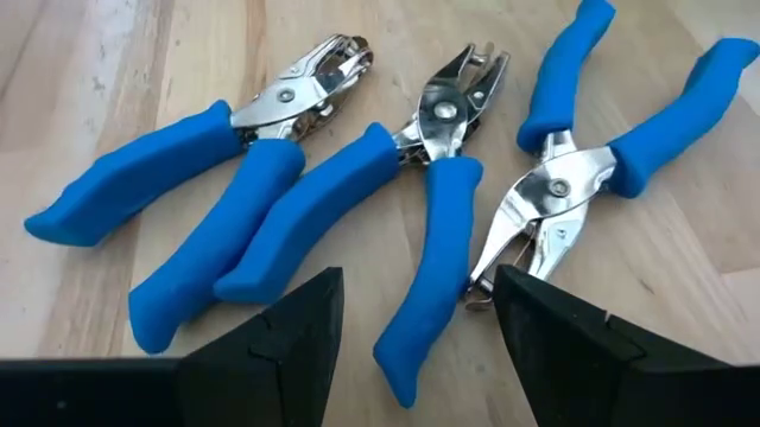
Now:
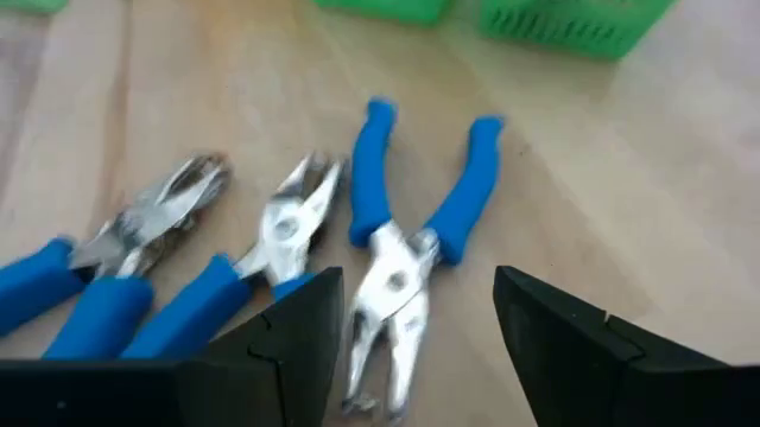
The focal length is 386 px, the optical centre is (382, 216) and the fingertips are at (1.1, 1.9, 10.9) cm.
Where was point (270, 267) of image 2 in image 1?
[423, 146]
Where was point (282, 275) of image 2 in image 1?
[433, 156]
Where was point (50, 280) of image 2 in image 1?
[216, 136]
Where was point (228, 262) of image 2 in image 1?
[382, 136]
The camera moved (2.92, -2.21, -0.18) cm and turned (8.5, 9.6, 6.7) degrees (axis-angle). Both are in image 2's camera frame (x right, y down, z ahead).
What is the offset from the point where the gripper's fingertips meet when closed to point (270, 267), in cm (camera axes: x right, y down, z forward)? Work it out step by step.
Same point in image 1: (423, 146)
Lens distortion: small
With the camera's turn undone = (423, 146) rotated by (-8.5, -9.6, -6.7) degrees = (353, 204)
Parallax in x = 353 − 270 = 83 px
Pixels from centre = 353 − 382 = -29 px
Depth = (focal length × move right − pixels from centre × move ahead) ÷ parallax = (386 × 2.92 − (-29) × (-0.18)) ÷ 83 = (1127.12 − 5.22) ÷ 83 = 1121.9 ÷ 83 = 13.5 cm
Right of the camera = (x − centre x) × depth ÷ focal length = (270 − 382) × 13.5 ÷ 386 = -3.9 cm
Down from the camera = (y − centre y) × depth ÷ focal length = (267 − 216) × 13.5 ÷ 386 = 1.8 cm
Offset = (right, down, depth) − fingertips = (-3.9, 1.8, 13.5) − (1.1, 1.9, 10.9) = (-5.0, -0.1, 2.6) cm
Between the fingers? no
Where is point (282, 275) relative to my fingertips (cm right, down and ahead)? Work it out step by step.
Same point in image 1: (433, 156)
Lens distortion: small
With the camera's turn undone = (433, 156) rotated by (-8.5, -9.6, -6.7) degrees = (364, 212)
Parallax in x = 364 − 282 = 82 px
Pixels from centre = 364 − 382 = -18 px
Depth = (focal length × move right − pixels from centre × move ahead) ÷ parallax = (386 × 2.92 − (-18) × (-0.18)) ÷ 82 = (1127.12 − 3.24) ÷ 82 = 1123.88 ÷ 82 = 13.7 cm
Right of the camera = (x − centre x) × depth ÷ focal length = (282 − 382) × 13.7 ÷ 386 = -3.5 cm
Down from the camera = (y − centre y) × depth ÷ focal length = (275 − 216) × 13.7 ÷ 386 = 2.1 cm
Offset = (right, down, depth) − fingertips = (-3.5, 2.1, 13.7) − (1.1, 1.9, 10.9) = (-4.6, 0.2, 2.8) cm
Between the fingers? no
